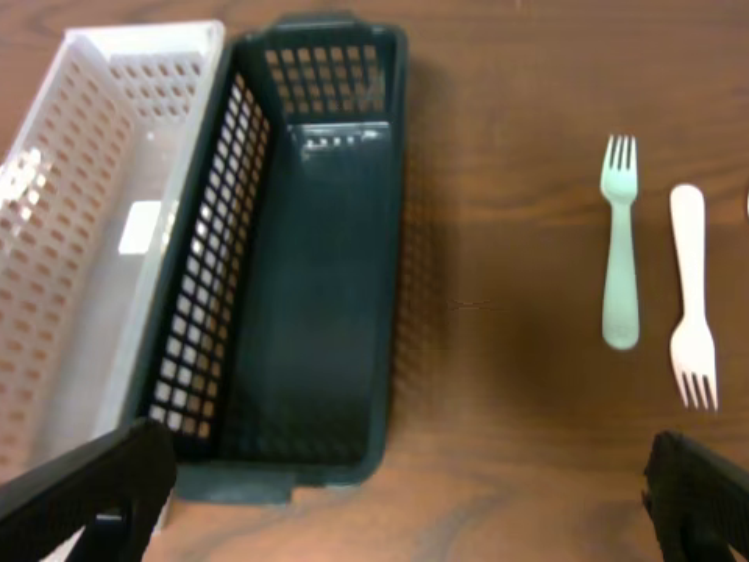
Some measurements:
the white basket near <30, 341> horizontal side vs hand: left
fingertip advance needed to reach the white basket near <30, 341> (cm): 20.5
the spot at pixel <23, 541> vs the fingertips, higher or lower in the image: lower
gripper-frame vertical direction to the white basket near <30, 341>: down
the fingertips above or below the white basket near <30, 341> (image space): below
